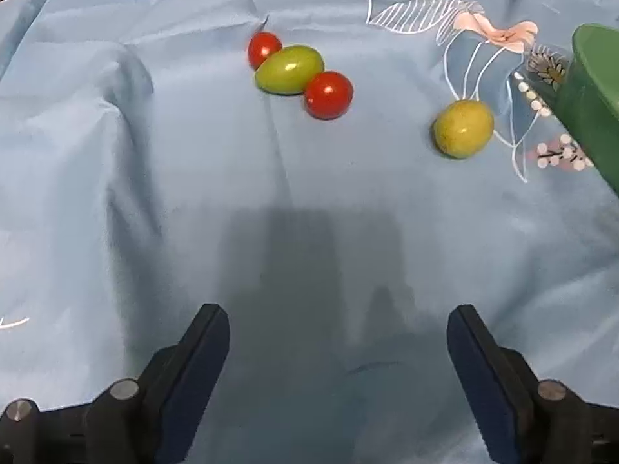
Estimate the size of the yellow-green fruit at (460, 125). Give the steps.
Actual size ≈ 3.4 cm
Edge pixels: (444, 109), (483, 147)
Size in the image = sqrt((483 - 444)^2 + (147 - 109)^2) = 54 px
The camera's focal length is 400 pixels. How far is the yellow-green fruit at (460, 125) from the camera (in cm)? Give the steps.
Depth = focal length * actual size / size in the image = 400 * 3.4 / 54 = 25.2 cm
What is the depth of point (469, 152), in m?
0.237
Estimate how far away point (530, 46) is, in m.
0.294
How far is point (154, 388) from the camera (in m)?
0.073
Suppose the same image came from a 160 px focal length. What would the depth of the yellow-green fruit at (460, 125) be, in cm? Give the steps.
Depth = focal length * actual size / size in the image = 160 * 3.4 / 54 = 10.1 cm
